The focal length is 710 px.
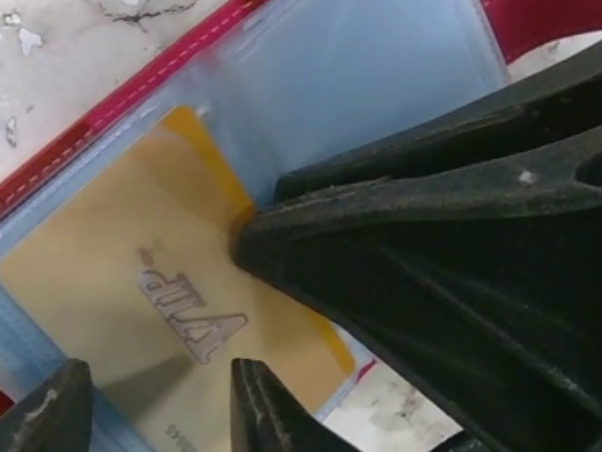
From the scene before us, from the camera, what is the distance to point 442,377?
0.145 meters

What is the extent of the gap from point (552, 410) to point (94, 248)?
0.312 feet

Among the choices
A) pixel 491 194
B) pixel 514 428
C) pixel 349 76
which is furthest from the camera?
pixel 349 76

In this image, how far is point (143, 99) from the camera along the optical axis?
150 millimetres

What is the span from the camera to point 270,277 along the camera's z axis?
0.156 meters

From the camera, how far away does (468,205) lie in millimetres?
120

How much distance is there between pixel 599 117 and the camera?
0.427 ft

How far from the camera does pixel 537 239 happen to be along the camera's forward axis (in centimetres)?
12.2

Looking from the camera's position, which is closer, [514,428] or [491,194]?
[491,194]

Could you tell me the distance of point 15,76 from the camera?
0.136m

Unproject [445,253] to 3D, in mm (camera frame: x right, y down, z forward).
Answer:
(26, 5, 133)

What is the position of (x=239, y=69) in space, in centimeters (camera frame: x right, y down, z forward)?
(-1.4, -3.5, 16.1)

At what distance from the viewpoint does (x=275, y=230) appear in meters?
0.147

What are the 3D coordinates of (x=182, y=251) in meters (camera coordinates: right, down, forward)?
(-0.027, 0.006, 0.155)

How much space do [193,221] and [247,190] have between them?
0.015 metres

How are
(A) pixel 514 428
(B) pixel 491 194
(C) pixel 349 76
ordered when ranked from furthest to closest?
(C) pixel 349 76
(A) pixel 514 428
(B) pixel 491 194

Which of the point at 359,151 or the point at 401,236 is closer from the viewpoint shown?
the point at 401,236

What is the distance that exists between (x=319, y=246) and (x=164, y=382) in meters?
0.048

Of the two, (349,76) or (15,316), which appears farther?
(349,76)

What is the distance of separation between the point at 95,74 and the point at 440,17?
0.088m

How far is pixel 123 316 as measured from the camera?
0.150 m

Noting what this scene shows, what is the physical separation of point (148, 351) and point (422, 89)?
0.094 meters
